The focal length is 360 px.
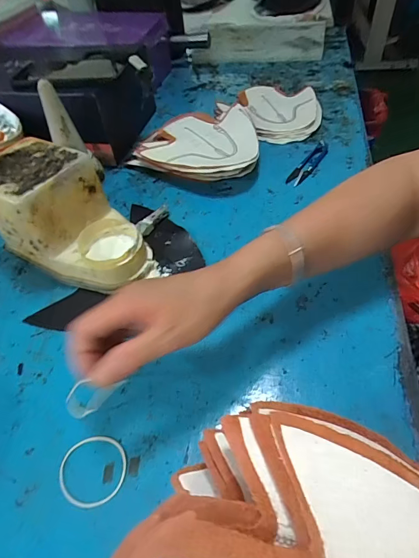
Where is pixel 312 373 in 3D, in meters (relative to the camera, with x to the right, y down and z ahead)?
(0.093, 0.085, 0.321)

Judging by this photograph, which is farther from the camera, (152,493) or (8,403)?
(8,403)

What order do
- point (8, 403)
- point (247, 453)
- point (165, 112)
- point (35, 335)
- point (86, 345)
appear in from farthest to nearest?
point (165, 112), point (35, 335), point (8, 403), point (86, 345), point (247, 453)

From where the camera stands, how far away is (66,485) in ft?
0.912

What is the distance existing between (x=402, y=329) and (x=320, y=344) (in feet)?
0.265

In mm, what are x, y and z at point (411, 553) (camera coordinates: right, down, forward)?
(75, 102, 133)

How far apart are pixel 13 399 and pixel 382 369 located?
0.339 m

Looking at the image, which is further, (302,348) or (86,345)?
(302,348)

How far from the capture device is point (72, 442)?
0.298 metres

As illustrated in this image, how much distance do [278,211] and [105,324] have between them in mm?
304

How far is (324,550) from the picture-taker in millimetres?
134

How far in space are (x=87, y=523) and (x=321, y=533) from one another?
7.89 inches

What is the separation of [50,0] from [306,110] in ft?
2.268

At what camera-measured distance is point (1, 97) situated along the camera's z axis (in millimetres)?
530

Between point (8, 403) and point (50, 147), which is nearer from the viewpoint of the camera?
point (8, 403)

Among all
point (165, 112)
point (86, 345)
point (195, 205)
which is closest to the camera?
point (86, 345)

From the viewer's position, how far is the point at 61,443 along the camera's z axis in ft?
0.980

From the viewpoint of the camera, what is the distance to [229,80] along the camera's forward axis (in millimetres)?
782

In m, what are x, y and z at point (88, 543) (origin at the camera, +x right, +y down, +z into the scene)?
(-0.087, 0.190, 0.256)

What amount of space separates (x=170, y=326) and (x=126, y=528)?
153 mm

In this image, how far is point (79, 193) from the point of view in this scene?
0.399 meters

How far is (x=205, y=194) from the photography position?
51.1 cm

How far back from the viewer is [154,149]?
1.782 ft
